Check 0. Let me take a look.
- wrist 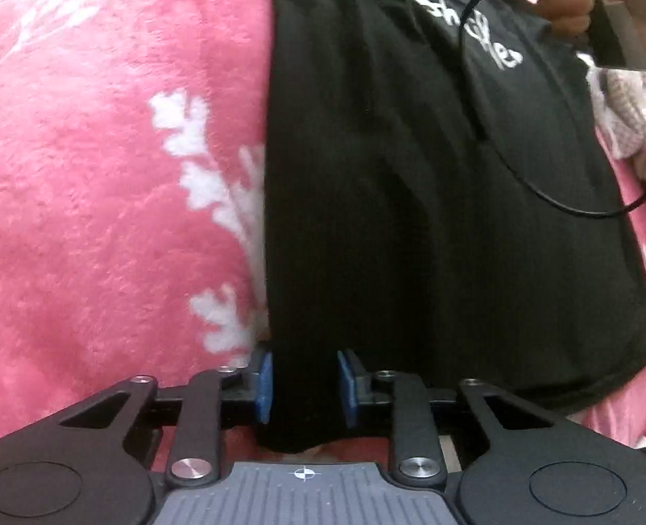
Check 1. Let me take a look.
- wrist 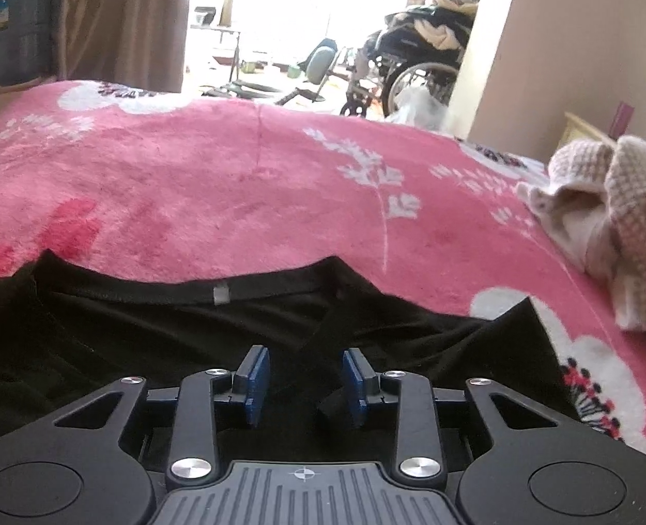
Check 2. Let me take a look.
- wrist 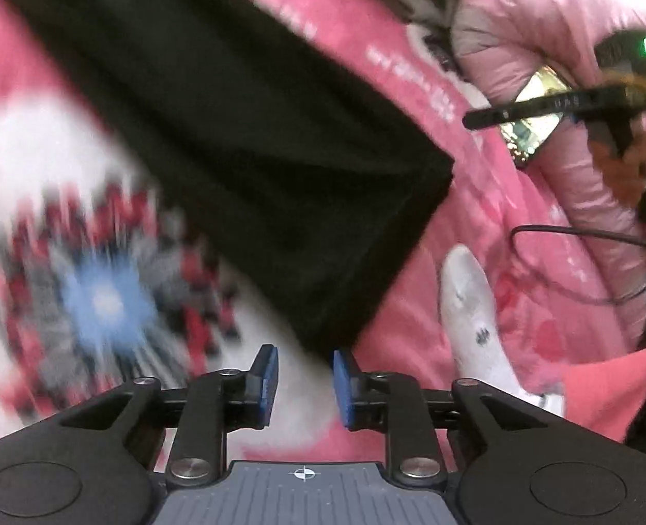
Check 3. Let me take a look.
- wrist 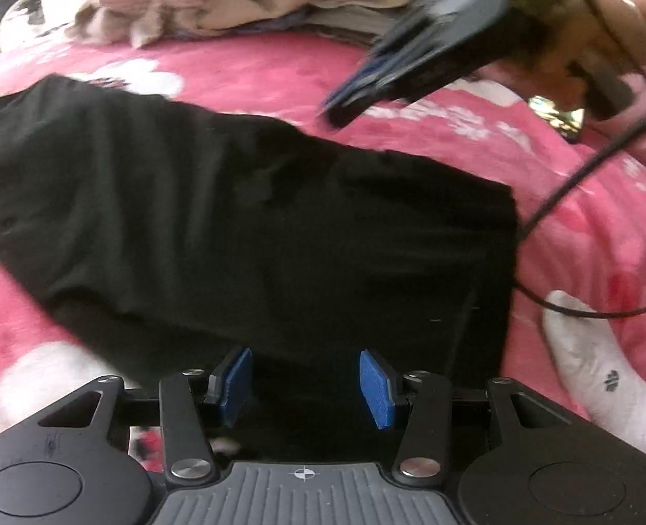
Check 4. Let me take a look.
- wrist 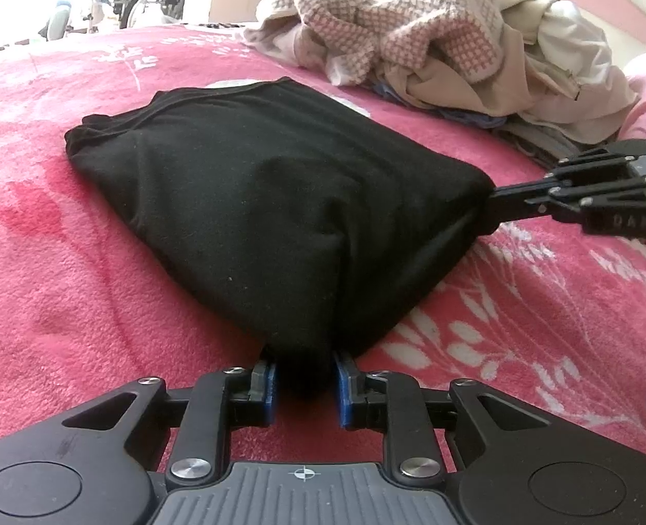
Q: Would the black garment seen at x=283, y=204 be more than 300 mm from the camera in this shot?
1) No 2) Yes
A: 1
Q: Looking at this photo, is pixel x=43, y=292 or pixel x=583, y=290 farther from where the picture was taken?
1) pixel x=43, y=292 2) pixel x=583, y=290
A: 2
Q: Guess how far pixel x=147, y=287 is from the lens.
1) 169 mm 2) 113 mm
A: 1
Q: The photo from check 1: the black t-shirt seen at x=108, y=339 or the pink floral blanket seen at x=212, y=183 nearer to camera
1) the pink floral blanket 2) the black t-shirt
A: 2
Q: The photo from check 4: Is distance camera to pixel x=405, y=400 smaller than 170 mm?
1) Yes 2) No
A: 1
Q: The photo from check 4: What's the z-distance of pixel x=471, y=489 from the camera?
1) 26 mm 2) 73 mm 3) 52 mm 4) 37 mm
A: 3
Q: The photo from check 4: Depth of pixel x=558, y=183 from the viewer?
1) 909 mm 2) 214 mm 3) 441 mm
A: 2
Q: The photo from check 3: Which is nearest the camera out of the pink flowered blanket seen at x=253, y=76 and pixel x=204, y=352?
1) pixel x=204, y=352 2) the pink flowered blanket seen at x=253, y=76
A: 1
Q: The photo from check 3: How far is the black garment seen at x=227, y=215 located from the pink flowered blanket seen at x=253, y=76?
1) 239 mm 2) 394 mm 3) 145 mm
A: 1
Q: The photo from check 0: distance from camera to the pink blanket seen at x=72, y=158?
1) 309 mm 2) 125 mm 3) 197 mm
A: 2
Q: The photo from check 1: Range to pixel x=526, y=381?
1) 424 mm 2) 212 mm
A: 2
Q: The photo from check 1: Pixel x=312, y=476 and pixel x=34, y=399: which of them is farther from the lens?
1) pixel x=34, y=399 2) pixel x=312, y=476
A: 1
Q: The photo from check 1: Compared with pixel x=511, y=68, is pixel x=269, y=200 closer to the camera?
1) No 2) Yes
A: 2
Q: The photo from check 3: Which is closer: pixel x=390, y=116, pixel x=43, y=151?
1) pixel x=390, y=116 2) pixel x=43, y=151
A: 2
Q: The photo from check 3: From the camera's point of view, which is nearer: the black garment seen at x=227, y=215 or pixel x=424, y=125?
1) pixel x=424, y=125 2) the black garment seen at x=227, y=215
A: 2
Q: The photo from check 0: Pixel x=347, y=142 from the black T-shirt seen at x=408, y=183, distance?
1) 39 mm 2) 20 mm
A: 1
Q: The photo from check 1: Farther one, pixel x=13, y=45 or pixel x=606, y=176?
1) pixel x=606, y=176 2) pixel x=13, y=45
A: 2
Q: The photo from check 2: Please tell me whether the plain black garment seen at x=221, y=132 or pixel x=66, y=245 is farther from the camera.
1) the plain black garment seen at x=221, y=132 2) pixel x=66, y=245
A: 1
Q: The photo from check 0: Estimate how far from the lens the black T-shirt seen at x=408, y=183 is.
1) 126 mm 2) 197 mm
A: 2
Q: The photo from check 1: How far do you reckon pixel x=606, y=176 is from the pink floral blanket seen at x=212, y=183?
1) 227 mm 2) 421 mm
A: 2
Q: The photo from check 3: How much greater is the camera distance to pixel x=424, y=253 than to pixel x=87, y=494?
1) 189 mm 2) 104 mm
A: 1
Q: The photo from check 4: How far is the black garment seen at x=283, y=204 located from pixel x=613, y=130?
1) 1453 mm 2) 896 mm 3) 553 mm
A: 3
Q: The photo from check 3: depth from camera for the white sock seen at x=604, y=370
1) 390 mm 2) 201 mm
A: 2
